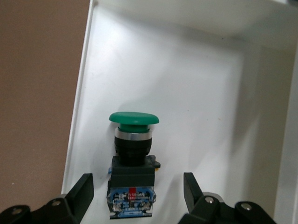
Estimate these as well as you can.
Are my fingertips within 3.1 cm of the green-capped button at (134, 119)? no
